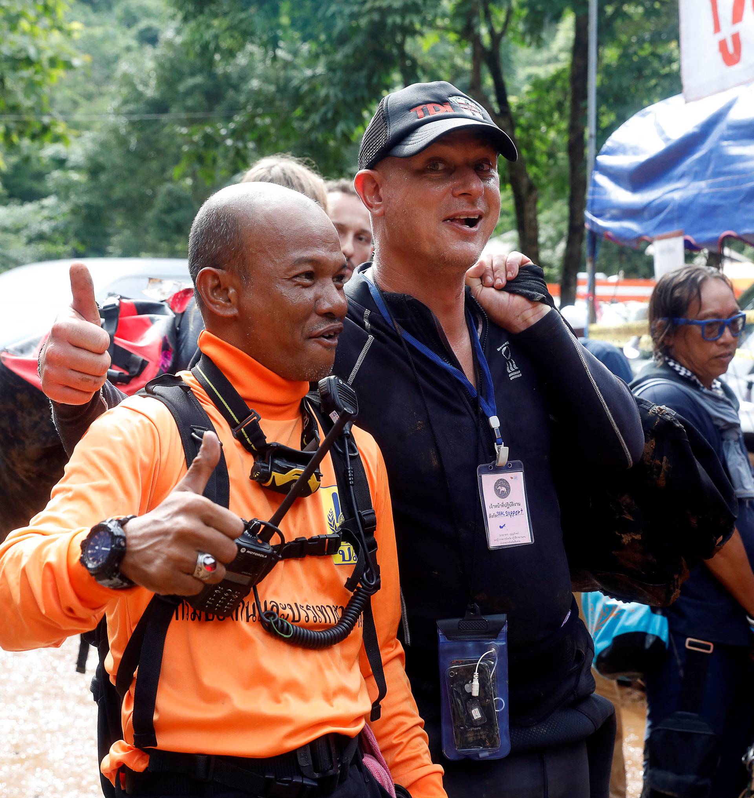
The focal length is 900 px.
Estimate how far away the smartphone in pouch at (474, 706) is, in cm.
216.6
